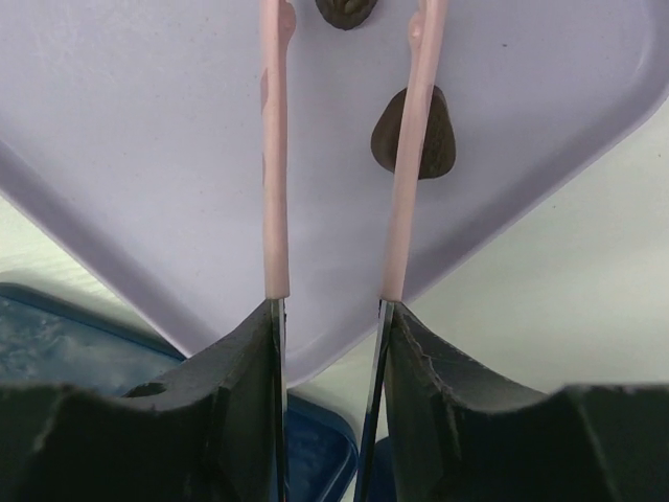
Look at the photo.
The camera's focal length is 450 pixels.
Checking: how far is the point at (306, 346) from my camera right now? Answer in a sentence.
The point at (306, 346) appears at a camera distance of 0.195 m.
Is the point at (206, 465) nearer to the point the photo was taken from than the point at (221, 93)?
yep
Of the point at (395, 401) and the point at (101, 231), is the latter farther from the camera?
yep
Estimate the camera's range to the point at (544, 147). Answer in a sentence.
From the lens, the point at (544, 147) is about 0.173 m away.
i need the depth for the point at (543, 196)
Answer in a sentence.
The camera is separated from the point at (543, 196) by 0.172 m.
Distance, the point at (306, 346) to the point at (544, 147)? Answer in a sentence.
The segment joining the point at (306, 346) and the point at (544, 147) has a length of 0.125 m.
